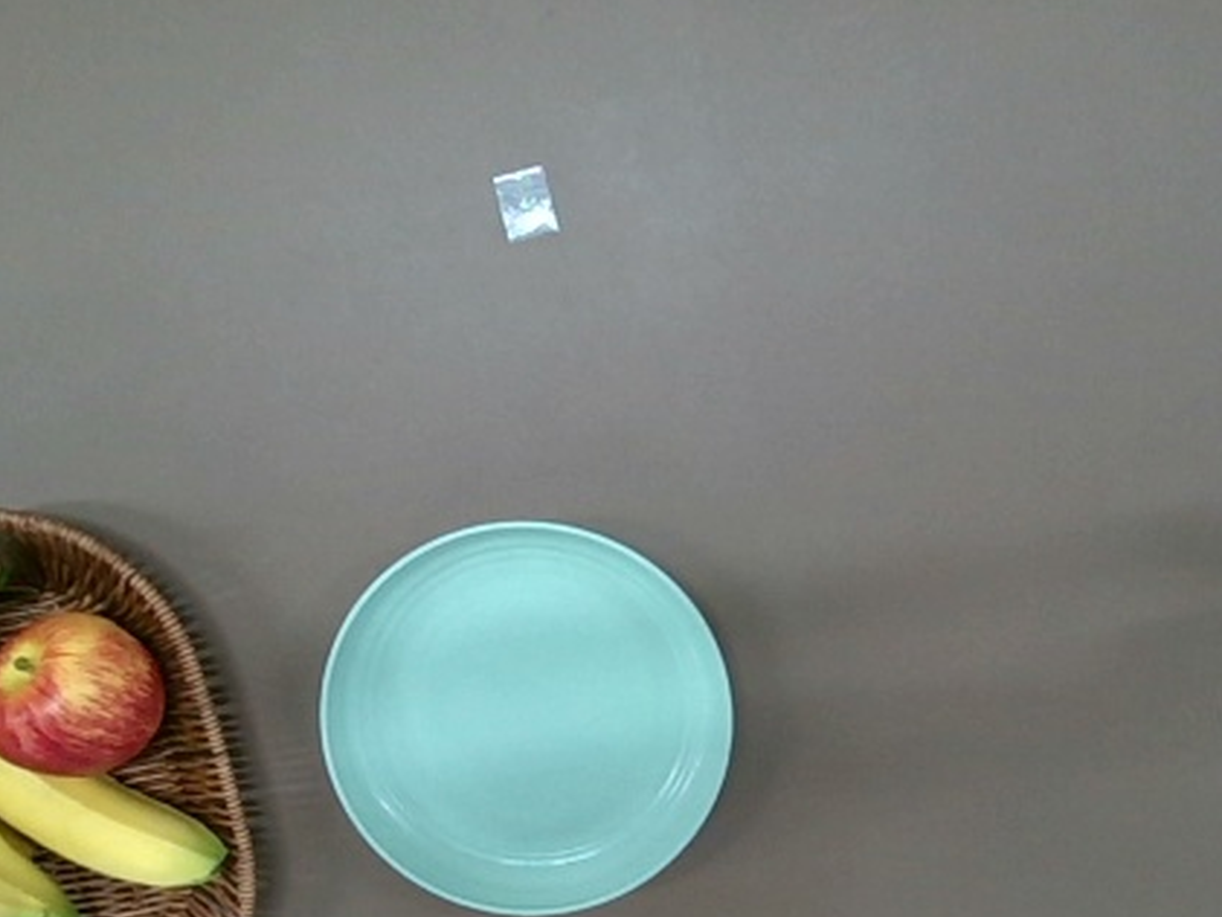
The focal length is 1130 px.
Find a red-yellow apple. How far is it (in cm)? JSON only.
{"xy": [74, 689], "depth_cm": 48.6}
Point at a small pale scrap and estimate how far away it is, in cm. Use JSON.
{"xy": [523, 195], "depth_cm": 51.7}
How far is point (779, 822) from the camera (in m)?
0.578
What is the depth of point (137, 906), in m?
0.572
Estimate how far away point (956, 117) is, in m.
0.511
